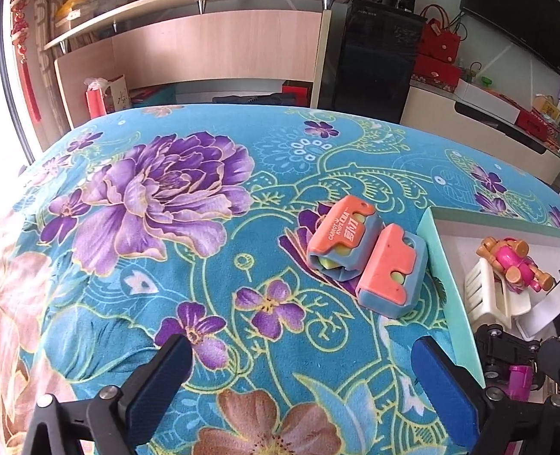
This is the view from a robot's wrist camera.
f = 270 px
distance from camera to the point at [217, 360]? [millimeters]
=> approx. 130mm
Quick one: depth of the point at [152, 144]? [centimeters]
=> approx. 29.8cm
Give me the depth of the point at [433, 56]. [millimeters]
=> approx. 1009mm
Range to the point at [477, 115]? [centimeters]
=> approx. 101.5cm
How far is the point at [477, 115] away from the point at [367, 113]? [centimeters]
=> approx. 62.1cm
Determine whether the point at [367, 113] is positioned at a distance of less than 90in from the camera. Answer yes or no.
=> yes
